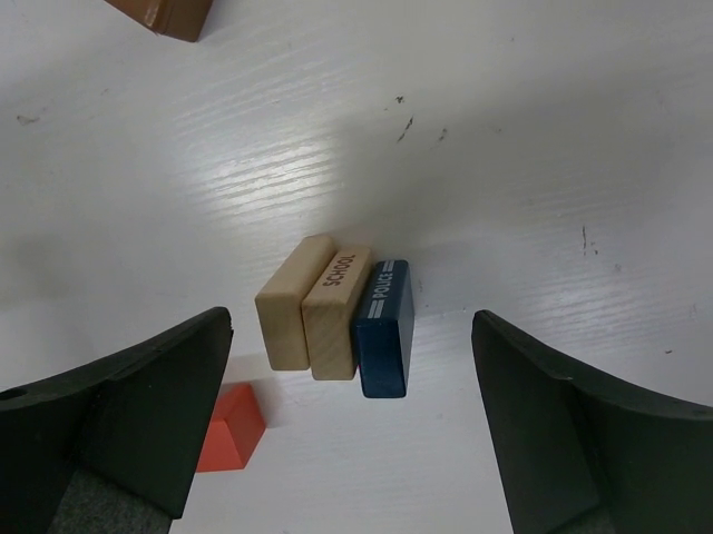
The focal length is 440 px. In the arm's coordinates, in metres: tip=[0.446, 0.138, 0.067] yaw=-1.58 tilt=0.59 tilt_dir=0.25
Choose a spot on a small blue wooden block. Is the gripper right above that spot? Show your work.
Small blue wooden block: at (382, 323)
Where the gripper would land: (349, 319)
Gap right in the picture ≈ 0.013 m
Gap up in the picture ≈ 0.004 m
Picture right, in the arm's axes = (cos(yaw), sin(yaw)) = (cos(-1.58), sin(-1.58)) = (-0.009, -1.000)
Picture up, in the arm's axes = (-sin(yaw), cos(yaw)) = (1.000, -0.009)
Move = gap right * picture right + gap up * picture up = 0.013 * (-0.009, -1.000) + 0.004 * (1.000, -0.009) = (0.004, -0.013) m
Goal = tip + move = (0.446, 0.138) + (0.004, -0.013) = (0.450, 0.125) m
Length of the move = sqrt(0.004^2 + (-0.013)^2) = 0.014 m
Lined up (within 0.02 m)? 0.014 < 0.02, so yes
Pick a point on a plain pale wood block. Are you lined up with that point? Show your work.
Plain pale wood block: at (279, 300)
Where the gripper would land: (349, 319)
Gap right in the picture ≈ -0.021 m
Gap up in the picture ≈ 0.009 m
Picture right, in the arm's axes = (cos(yaw), sin(yaw)) = (cos(-1.58), sin(-1.58)) = (-0.009, -1.000)
Picture up, in the arm's axes = (-sin(yaw), cos(yaw)) = (1.000, -0.009)
Move = gap right * picture right + gap up * picture up = -0.021 * (-0.009, -1.000) + 0.009 * (1.000, -0.009) = (0.009, 0.021) m
Goal = tip + move = (0.446, 0.138) + (0.009, 0.021) = (0.455, 0.159) m
Length of the move = sqrt(0.009^2 + 0.021^2) = 0.023 m
Lined up (within 0.02 m)? 0.023 >= 0.02, so no
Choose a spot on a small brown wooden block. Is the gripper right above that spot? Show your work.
Small brown wooden block: at (179, 19)
Where the gripper would land: (349, 319)
Gap right in the picture ≈ -0.067 m
Gap up in the picture ≈ 0.100 m
Picture right, in the arm's axes = (cos(yaw), sin(yaw)) = (cos(-1.58), sin(-1.58)) = (-0.009, -1.000)
Picture up, in the arm's axes = (-sin(yaw), cos(yaw)) = (1.000, -0.009)
Move = gap right * picture right + gap up * picture up = -0.067 * (-0.009, -1.000) + 0.100 * (1.000, -0.009) = (0.101, 0.066) m
Goal = tip + move = (0.446, 0.138) + (0.101, 0.066) = (0.547, 0.204) m
Length of the move = sqrt(0.101^2 + 0.066^2) = 0.121 m
Lined up (within 0.02 m)? 0.121 >= 0.02, so no
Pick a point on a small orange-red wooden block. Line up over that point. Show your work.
Small orange-red wooden block: at (236, 427)
Where the gripper would land: (349, 319)
Gap right in the picture ≈ -0.060 m
Gap up in the picture ≈ -0.074 m
Picture right, in the arm's axes = (cos(yaw), sin(yaw)) = (cos(-1.58), sin(-1.58)) = (-0.009, -1.000)
Picture up, in the arm's axes = (-sin(yaw), cos(yaw)) = (1.000, -0.009)
Move = gap right * picture right + gap up * picture up = -0.060 * (-0.009, -1.000) + (-0.074) * (1.000, -0.009) = (-0.073, 0.061) m
Goal = tip + move = (0.446, 0.138) + (-0.073, 0.061) = (0.373, 0.199) m
Length of the move = sqrt((-0.073)^2 + 0.061^2) = 0.095 m
Lined up already (within 0.02 m)? 0.095 >= 0.02, so no
